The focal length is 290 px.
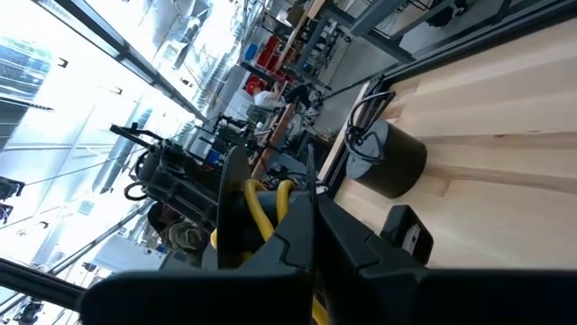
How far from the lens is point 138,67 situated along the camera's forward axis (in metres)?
3.079

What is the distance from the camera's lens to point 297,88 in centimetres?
448.3

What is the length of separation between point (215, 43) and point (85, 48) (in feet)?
7.584

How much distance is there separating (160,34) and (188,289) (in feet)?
15.801

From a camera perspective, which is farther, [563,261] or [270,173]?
[270,173]

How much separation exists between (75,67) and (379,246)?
361.6cm

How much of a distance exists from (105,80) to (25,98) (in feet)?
4.015

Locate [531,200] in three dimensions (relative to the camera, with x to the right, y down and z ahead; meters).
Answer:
(0.222, 0.037, 0.263)

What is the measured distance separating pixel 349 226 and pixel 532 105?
34.6cm

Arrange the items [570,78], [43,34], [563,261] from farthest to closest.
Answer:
[43,34], [570,78], [563,261]

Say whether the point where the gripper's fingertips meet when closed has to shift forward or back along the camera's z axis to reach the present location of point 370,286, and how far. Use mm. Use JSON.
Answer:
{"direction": "back", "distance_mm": 54}

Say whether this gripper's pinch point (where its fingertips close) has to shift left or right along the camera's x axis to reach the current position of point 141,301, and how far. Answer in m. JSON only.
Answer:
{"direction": "left", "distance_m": 0.028}

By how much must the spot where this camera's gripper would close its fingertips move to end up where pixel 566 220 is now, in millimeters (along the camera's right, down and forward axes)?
(213, 30, 123)

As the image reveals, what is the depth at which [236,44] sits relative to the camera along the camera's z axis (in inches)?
195.32

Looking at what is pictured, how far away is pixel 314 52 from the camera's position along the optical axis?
204.14 inches

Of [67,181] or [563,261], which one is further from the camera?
[67,181]

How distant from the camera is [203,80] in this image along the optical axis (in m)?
4.787

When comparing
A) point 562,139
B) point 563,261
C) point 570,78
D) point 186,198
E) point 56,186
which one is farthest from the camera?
point 56,186

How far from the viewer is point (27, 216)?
3404 millimetres

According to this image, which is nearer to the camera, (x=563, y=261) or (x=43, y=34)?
(x=563, y=261)

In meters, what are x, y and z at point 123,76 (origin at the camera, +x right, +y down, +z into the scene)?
(-2.097, -1.079, 3.731)

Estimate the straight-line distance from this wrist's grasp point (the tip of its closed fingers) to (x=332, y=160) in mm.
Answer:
664

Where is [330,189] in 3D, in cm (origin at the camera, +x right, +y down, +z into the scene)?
(10.0, 6.6, 67.7)

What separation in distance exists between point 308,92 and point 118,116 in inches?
109.85

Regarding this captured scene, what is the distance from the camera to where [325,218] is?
8.5cm

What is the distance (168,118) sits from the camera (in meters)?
4.655

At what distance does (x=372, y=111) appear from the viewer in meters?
0.678
